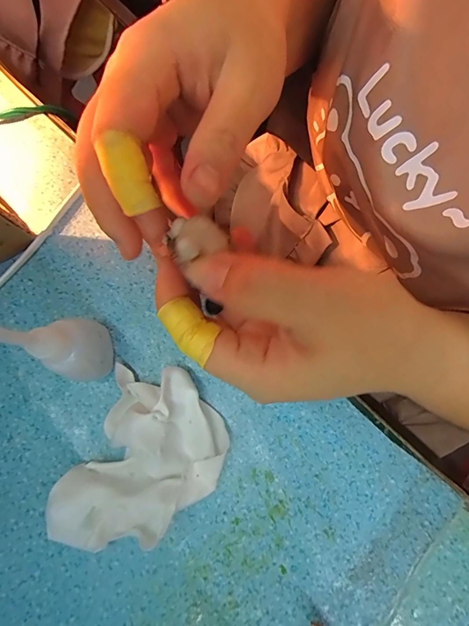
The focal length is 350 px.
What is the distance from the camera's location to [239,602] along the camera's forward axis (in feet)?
0.629

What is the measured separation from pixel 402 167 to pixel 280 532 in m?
0.204

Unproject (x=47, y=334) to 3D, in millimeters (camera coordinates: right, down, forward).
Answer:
(-84, 10, 158)

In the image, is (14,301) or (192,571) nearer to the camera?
(192,571)

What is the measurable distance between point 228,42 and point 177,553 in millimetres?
250

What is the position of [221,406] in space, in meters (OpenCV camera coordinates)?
(-0.008, 0.057, 0.212)

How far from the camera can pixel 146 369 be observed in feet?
0.710

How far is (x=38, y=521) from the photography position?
202mm

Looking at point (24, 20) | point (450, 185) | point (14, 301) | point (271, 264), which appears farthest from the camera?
point (24, 20)

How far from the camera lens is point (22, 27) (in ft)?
1.688

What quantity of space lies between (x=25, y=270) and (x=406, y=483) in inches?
10.63

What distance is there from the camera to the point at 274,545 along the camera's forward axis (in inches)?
7.77

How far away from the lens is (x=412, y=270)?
19.6cm

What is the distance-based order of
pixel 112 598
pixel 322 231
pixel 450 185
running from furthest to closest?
pixel 322 231, pixel 112 598, pixel 450 185

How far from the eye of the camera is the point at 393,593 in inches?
7.54

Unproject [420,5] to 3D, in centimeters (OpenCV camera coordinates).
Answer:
(7.7, -12.8, 14.5)

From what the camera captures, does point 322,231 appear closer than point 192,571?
No

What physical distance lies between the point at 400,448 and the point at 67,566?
0.663 feet

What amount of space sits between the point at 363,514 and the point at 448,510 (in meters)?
0.048

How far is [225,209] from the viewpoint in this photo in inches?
16.83

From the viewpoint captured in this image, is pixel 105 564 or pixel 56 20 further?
pixel 56 20

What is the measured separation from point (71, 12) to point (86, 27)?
1.30 inches

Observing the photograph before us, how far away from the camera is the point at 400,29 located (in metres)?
0.150
